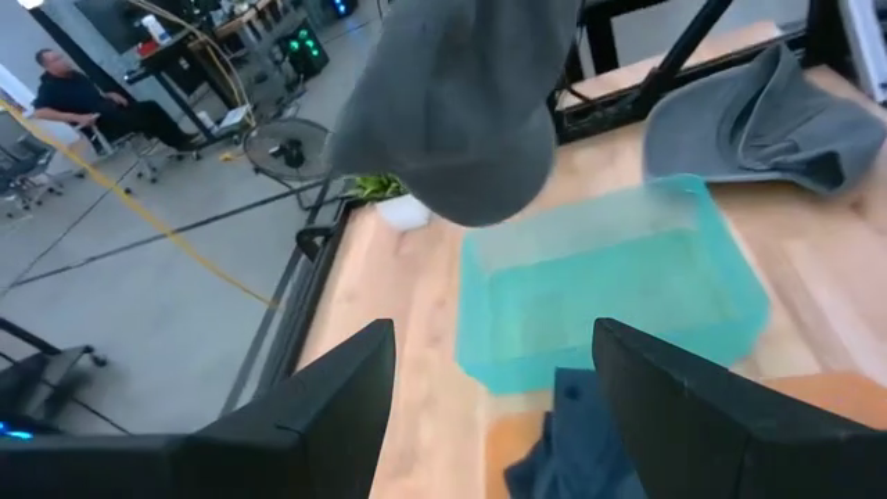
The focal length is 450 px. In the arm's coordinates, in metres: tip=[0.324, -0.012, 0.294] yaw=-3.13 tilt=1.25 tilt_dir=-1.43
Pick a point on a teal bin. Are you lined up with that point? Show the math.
Teal bin: pixel (610, 293)
Spot straight below the gripper: below the picture
Offset right in the picture: about 0.059 m
Offset up in the picture: about 0.263 m
Picture right, in the arm's axes = (cos(yaw), sin(yaw)) = (cos(-3.13), sin(-3.13)) = (-1.000, -0.012)
Picture up, in the arm's axes = (-sin(yaw), cos(yaw)) = (0.012, -1.000)
Move = offset right * picture right + offset up * picture up = 0.059 * (-1.000, -0.012) + 0.263 * (0.012, -1.000) = (-0.056, -0.264) m
New position = tip + move = (0.324, -0.012) + (-0.056, -0.264) = (0.268, -0.276) m
Length of the move = sqrt((-0.056)^2 + (-0.264)^2) = 0.270 m
Lined up (within 0.02 m)? 0.270 >= 0.02, so no
